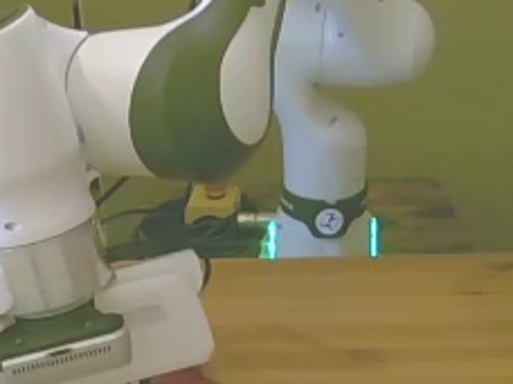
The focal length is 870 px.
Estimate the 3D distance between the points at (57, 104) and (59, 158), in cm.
3.2
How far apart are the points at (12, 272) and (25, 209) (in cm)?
4.1
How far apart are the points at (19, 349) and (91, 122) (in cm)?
15.9
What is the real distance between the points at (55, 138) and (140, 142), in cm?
5.2
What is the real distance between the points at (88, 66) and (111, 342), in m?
0.181
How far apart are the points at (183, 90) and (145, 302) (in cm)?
14.9
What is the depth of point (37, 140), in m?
0.511
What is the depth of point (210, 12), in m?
0.528
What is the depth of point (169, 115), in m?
0.510
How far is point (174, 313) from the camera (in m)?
0.594
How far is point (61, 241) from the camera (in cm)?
53.7
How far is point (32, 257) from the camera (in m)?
0.534
